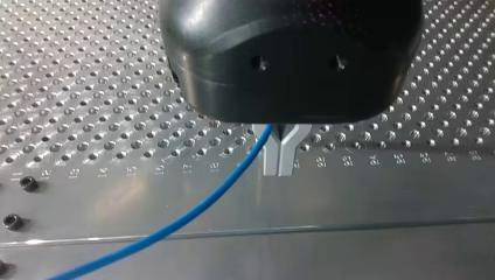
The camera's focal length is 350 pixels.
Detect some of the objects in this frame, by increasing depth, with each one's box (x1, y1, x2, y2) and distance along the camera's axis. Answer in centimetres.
- black socket head screw: [2, 214, 23, 231], 22.3 cm
- black socket head screw: [20, 176, 39, 192], 24.2 cm

